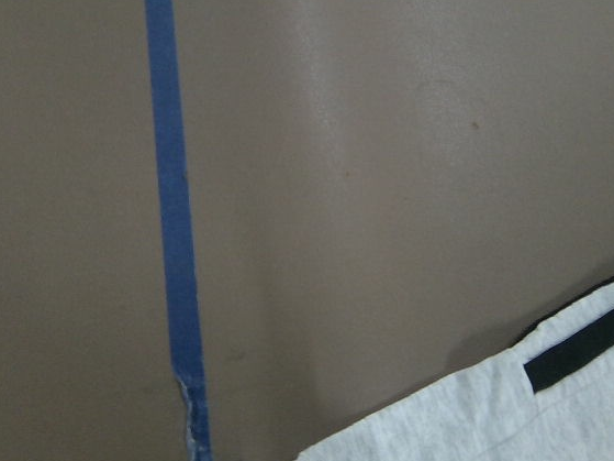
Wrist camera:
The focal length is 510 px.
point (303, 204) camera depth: 187 mm
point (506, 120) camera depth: 214 mm
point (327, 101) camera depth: 198 mm
